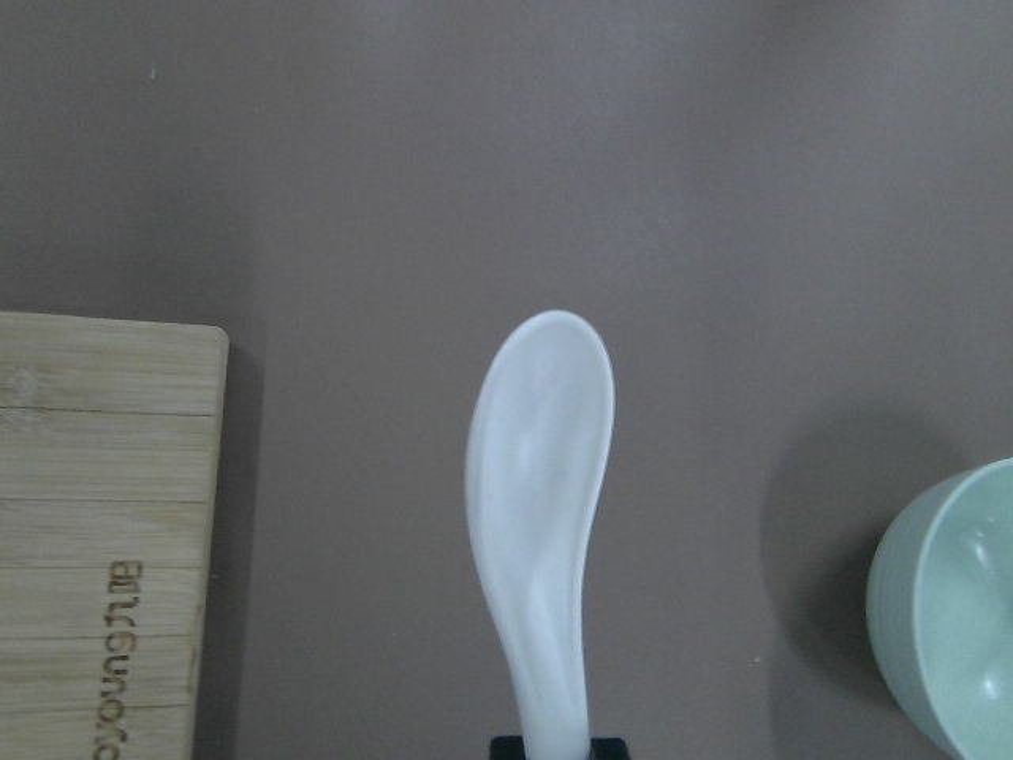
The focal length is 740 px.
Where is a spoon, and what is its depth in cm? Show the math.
Pixel: (540, 436)
Endpoints: (469, 529), (587, 538)
Span in pixels = √((587 − 469)² + (538 − 529)²) = 118 px
Physical span ≈ 2.7 cm
Distance = focal length × physical span ÷ span in pixels = 740 × 2.7 ÷ 118 = 16.9 cm
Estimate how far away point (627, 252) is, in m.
0.338
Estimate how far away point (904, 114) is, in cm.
39.9
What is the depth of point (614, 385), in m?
0.325
